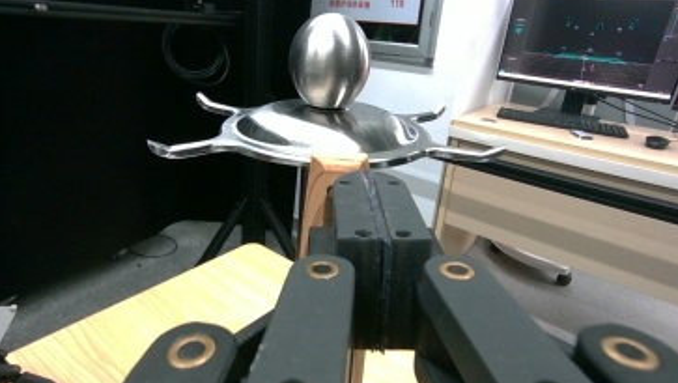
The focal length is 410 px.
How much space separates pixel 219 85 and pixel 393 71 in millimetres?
675

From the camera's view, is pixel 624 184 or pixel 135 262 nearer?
pixel 624 184

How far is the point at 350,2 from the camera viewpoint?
151.9 centimetres

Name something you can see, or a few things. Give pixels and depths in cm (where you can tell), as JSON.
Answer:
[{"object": "wooden handle", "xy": [314, 198]}, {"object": "hooked top disc", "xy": [327, 127], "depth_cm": 13.9}]

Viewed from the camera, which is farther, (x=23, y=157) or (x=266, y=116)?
(x=23, y=157)

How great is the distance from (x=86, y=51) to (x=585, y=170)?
60.81 inches

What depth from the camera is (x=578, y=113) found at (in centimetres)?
161.1

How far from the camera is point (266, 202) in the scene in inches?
67.28

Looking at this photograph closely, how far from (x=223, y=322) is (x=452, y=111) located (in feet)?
3.671

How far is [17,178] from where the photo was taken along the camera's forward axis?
1.187m

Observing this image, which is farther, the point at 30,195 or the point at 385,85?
the point at 385,85

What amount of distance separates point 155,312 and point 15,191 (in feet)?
3.032

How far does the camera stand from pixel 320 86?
15.0 centimetres

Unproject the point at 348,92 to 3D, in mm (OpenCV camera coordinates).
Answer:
(4, -38, 154)

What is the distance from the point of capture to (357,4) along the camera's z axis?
4.934 feet

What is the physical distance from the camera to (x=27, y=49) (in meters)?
1.088

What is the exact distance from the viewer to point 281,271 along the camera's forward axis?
2.433 feet

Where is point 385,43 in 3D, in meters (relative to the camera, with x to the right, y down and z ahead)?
(0.172, -0.544, 1.481)
